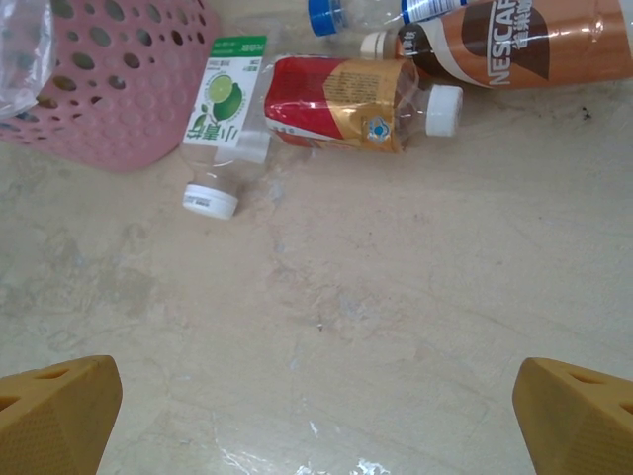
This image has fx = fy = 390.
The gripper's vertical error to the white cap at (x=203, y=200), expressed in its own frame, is 0.034 meters down.
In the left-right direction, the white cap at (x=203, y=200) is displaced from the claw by 0.085 meters left.
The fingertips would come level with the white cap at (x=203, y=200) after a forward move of 0.199 meters.
